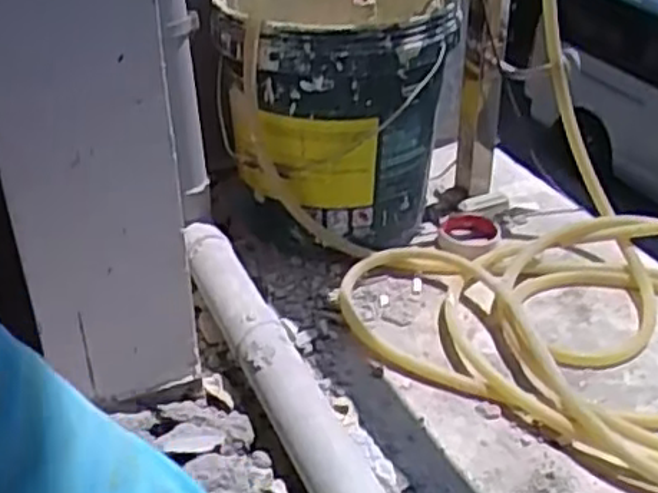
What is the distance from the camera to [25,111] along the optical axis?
2.099ft

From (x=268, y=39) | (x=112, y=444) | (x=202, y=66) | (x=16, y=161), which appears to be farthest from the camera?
(x=202, y=66)

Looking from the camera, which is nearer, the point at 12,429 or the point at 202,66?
the point at 12,429

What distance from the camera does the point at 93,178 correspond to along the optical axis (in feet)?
2.27

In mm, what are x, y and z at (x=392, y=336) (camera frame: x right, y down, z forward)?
(73, 104, 965)

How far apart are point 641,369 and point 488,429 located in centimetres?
20.3

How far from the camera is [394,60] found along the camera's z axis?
91.4cm

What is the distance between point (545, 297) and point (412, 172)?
225 mm

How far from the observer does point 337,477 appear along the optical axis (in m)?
0.69

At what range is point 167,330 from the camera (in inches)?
30.66

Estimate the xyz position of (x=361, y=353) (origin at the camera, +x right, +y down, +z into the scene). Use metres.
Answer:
(0.037, 0.122, 0.942)

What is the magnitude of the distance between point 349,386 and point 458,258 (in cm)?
25.0

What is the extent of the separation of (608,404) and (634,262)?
25.5 centimetres

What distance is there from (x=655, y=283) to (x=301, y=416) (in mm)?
528

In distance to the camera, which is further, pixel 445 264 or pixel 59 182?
pixel 445 264

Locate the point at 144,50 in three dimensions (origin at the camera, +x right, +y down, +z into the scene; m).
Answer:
(-0.148, -0.156, 0.639)

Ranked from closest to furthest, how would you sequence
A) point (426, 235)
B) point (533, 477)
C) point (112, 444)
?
point (112, 444)
point (533, 477)
point (426, 235)

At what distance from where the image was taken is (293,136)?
0.98 metres

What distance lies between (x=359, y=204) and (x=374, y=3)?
0.938ft

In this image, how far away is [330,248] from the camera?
1.05 metres

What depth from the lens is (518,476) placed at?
0.80 meters

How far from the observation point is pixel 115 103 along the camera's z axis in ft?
2.17

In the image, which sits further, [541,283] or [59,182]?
[541,283]
